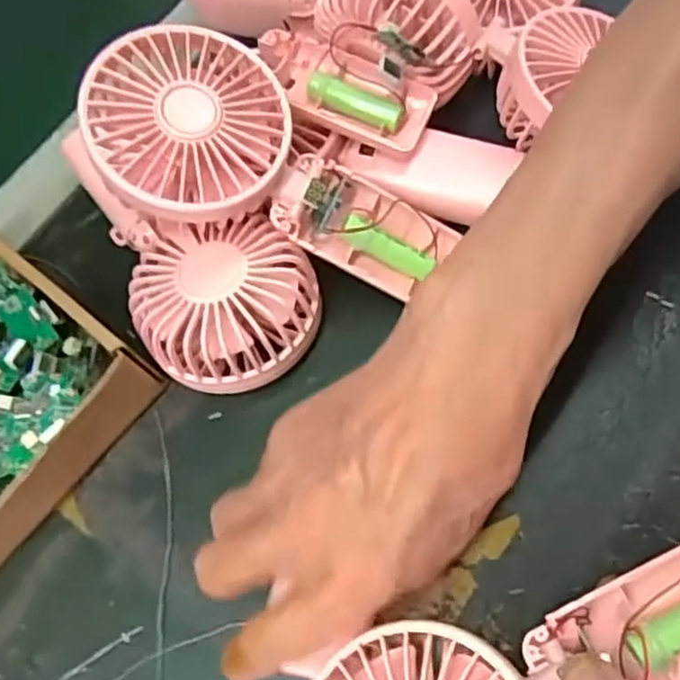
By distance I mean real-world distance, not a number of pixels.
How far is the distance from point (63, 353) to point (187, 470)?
8.7cm

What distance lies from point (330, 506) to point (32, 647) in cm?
17.9

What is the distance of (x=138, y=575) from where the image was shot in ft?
1.088

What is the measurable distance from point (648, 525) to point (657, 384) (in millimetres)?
67

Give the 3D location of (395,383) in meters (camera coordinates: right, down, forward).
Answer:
(0.020, 0.015, 0.240)

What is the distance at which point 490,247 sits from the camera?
24.8 cm

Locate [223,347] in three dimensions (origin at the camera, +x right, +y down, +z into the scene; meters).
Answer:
(-0.052, 0.003, 0.331)

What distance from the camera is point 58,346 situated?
36.3 centimetres

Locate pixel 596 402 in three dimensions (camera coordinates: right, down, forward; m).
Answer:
(0.124, 0.030, 0.325)

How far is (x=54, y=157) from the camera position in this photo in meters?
0.433

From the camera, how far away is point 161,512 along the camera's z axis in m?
0.342

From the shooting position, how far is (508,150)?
1.193 ft

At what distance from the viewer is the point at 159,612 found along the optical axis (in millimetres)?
323

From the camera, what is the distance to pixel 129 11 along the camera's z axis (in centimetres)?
83.5

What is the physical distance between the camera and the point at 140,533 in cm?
33.9

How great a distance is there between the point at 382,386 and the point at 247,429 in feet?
0.419

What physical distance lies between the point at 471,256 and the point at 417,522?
0.094 m
